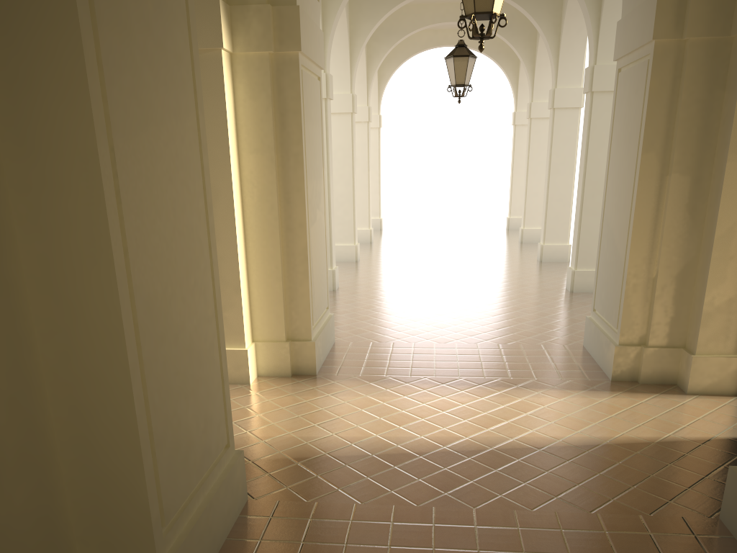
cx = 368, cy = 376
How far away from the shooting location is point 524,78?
21.2 m

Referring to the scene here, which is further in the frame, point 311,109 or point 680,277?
point 311,109

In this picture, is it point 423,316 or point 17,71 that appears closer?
point 17,71

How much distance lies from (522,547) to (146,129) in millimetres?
3402

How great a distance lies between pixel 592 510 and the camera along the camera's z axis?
15.4 ft

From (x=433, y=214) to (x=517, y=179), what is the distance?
7.48 m

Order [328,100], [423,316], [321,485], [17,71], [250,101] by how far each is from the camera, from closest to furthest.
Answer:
[17,71], [321,485], [250,101], [423,316], [328,100]

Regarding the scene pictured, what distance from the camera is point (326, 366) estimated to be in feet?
26.4

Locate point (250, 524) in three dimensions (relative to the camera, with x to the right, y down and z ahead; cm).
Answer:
(-85, 107, 457)

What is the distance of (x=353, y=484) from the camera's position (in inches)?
201

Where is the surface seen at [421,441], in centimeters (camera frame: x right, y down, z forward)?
(49, 60, 589)

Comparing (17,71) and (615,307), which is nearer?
(17,71)

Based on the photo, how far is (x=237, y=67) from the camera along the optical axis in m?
6.64

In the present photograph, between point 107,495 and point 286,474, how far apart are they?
211 cm

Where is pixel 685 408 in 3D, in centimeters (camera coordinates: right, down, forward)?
(329, 33, 655)

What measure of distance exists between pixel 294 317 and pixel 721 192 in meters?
4.73

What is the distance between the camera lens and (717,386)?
6.88 metres

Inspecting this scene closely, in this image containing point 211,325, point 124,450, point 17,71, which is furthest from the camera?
point 211,325

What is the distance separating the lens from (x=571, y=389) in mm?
7117

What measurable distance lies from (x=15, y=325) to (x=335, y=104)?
13782 mm

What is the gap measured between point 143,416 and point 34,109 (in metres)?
1.47

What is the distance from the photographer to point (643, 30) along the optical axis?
257 inches

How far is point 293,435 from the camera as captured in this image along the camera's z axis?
6.05 meters
